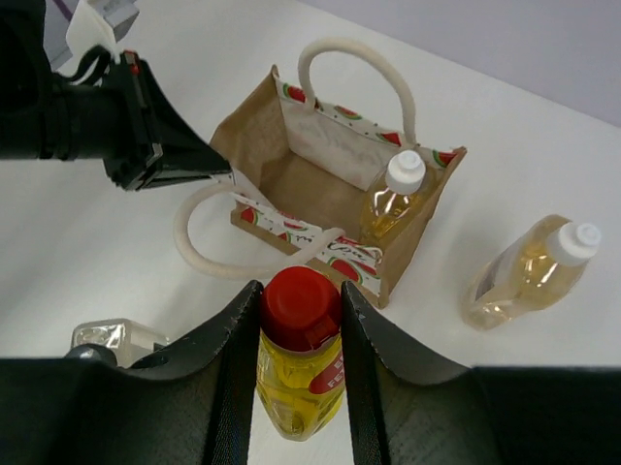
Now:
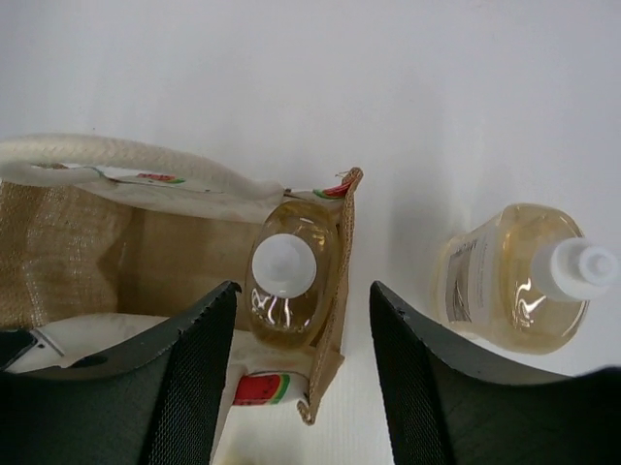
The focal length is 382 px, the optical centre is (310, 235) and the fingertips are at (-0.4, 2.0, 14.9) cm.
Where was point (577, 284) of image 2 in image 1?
[576, 247]
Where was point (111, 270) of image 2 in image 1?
[263, 175]
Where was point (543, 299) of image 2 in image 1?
[555, 266]
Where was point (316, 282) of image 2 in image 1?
[414, 194]
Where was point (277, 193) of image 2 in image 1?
[412, 143]
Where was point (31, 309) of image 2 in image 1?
[233, 156]
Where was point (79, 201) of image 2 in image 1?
[277, 119]
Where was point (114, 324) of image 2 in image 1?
[261, 195]
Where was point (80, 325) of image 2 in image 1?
[247, 181]
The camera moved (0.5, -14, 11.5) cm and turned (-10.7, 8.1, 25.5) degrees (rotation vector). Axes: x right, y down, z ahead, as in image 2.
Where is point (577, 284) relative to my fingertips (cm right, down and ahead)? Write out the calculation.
Match in image 1: (576, 247)
Lens distortion: small
With the camera's turn undone = (576, 247) rotated by (10.7, -8.1, -25.5) degrees = (478, 79)
Shift in y = 79 - 284 = -205 px
Pixels from centre = 79 - 235 = -156 px
Depth = (focal length * move down - pixels from centre * move ahead) / shift = (382 * (-14) - (-156) * 11.5) / (-205) = (-5348 - (-1794)) / (-205) = -3554 / (-205) = 17.3 cm
Right of the camera ~ 12.3 cm
Down from the camera ~ 2.3 cm
Offset = (right, down, depth) - fingertips = (12.3, 2.3, 17.3) - (-0.4, 2.0, 14.9) = (12.7, 0.3, 2.4) cm
If I closed now, would that point be between the fingertips? no
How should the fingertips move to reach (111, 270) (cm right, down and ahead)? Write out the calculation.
Match in image 1: (263, 175)
Lens distortion: small
With the camera's turn undone = (263, 175) rotated by (10.7, -8.1, -25.5) degrees = (166, 139)
Shift in y = 139 - 270 = -131 px
Pixels from centre = 139 - 235 = -96 px
Depth = (focal length * move down - pixels from centre * move ahead) / shift = (382 * (-14) - (-96) * 11.5) / (-131) = (-5348 - (-1104)) / (-131) = -4244 / (-131) = 32.4 cm
Right of the camera ~ -17.1 cm
Down from the camera ~ 3.0 cm
Offset = (right, down, depth) - fingertips = (-17.1, 3.0, 32.4) - (-0.4, 2.0, 14.9) = (-16.7, 1.0, 17.5) cm
If I closed now, would that point be between the fingertips? no
